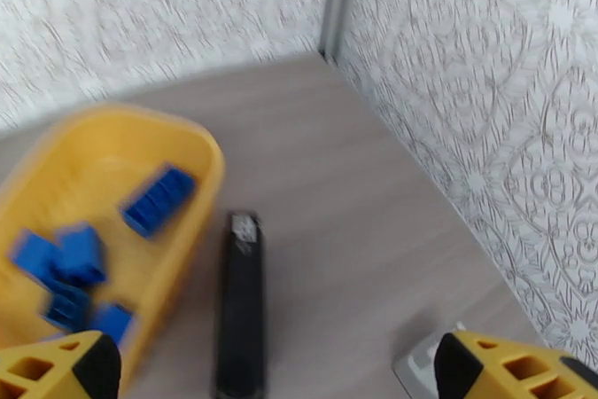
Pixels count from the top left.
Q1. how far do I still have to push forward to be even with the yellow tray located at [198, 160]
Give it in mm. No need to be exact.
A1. 221 millimetres ahead.

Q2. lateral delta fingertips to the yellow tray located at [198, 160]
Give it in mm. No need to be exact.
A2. Approximately 74 millimetres left.

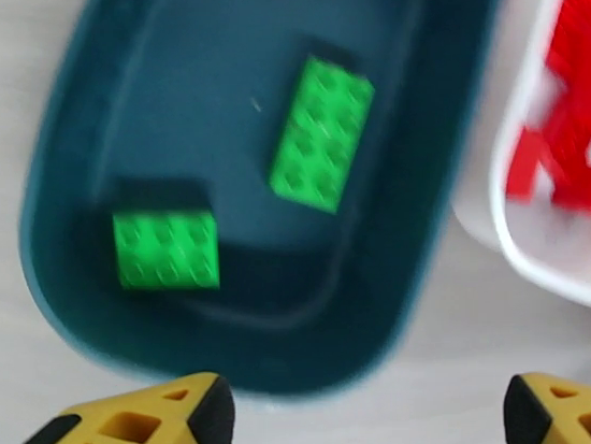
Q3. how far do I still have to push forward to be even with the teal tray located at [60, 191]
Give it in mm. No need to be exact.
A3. 79 millimetres ahead.

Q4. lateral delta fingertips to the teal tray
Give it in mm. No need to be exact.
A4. Approximately 120 millimetres left.

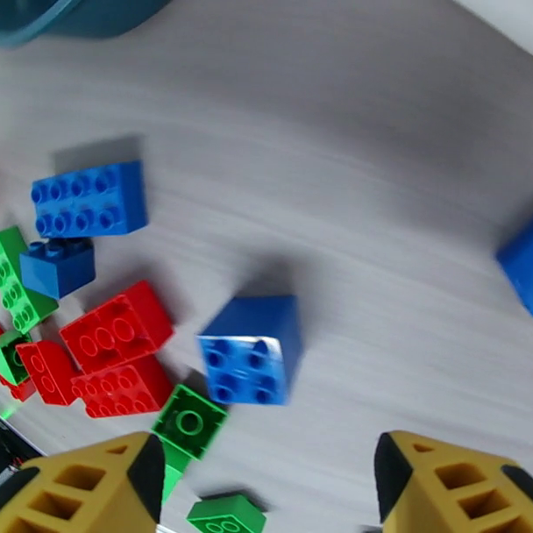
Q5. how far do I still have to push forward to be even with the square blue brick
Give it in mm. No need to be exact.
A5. 44 millimetres ahead.

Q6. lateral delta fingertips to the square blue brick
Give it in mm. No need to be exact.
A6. Approximately 11 millimetres left.

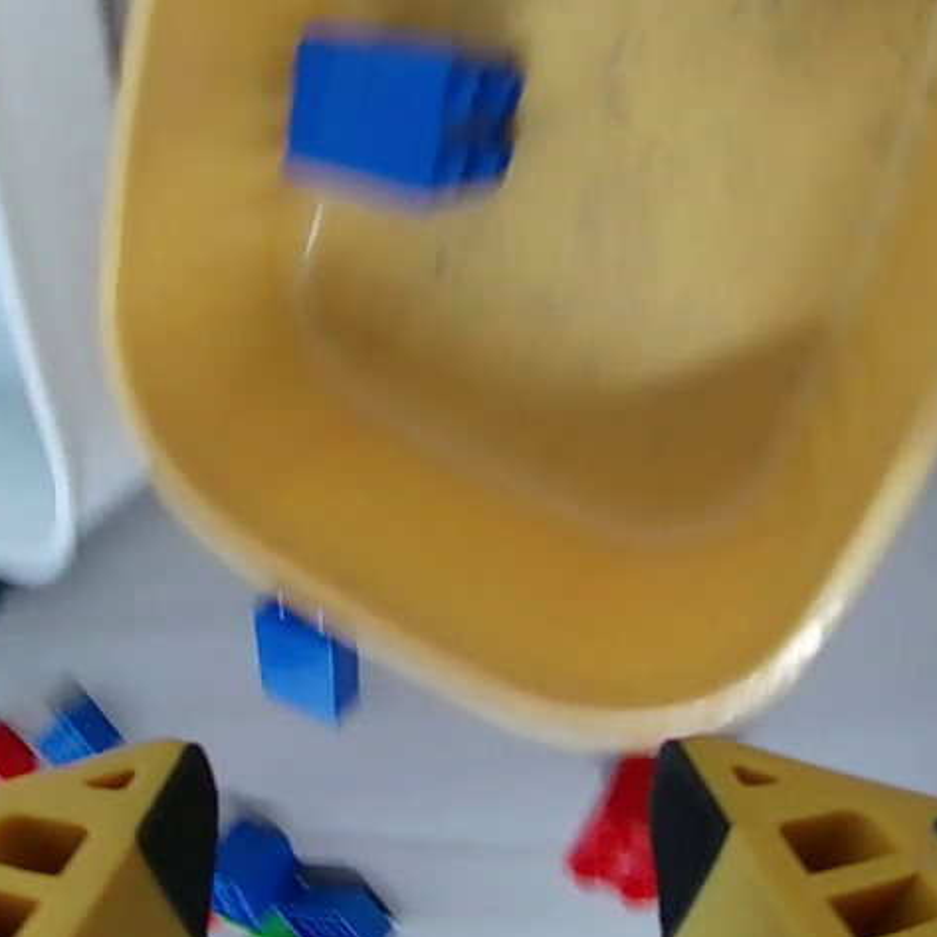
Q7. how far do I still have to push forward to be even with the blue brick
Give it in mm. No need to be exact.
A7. 110 millimetres ahead.

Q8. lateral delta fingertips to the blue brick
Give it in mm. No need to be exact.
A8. Approximately 11 millimetres left.

